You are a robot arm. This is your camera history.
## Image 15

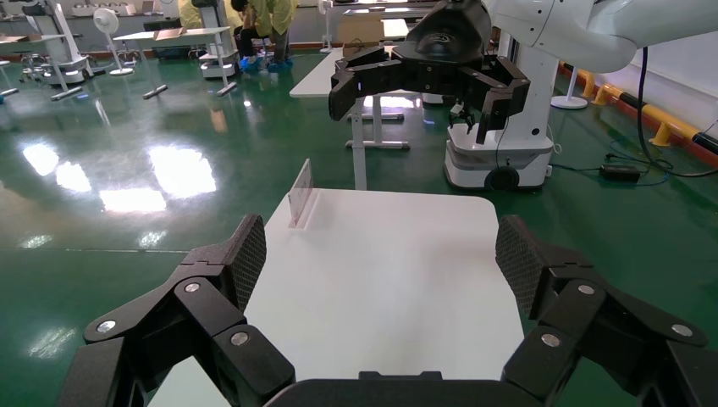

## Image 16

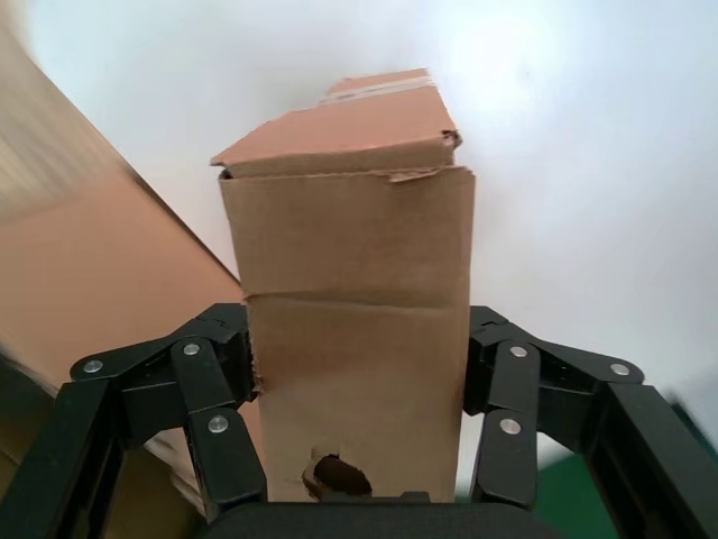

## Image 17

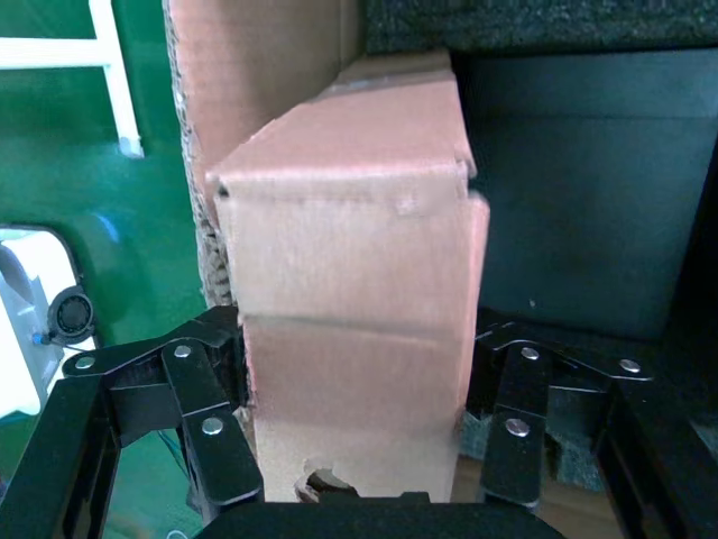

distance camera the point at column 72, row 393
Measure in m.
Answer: Relative to the camera, the point at column 72, row 393 sits at a depth of 0.10 meters.
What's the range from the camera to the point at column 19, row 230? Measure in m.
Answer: The camera is separated from the point at column 19, row 230 by 1.66 meters.
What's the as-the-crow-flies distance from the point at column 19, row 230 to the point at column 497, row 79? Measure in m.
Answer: The 3D distance between the point at column 19, row 230 and the point at column 497, row 79 comes to 1.86 meters.
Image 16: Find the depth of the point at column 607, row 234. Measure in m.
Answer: The camera's distance to the point at column 607, row 234 comes out to 0.40 meters.
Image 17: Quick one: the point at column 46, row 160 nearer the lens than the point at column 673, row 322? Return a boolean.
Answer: false
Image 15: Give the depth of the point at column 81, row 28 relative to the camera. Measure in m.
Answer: Measured from the camera, the point at column 81, row 28 is 3.62 meters away.
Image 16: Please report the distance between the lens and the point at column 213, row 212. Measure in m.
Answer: The camera's distance to the point at column 213, row 212 comes out to 0.40 meters.
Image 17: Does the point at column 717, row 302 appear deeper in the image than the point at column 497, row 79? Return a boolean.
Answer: true
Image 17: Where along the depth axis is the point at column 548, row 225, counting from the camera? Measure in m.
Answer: In camera coordinates, the point at column 548, row 225 has a depth of 0.38 meters.
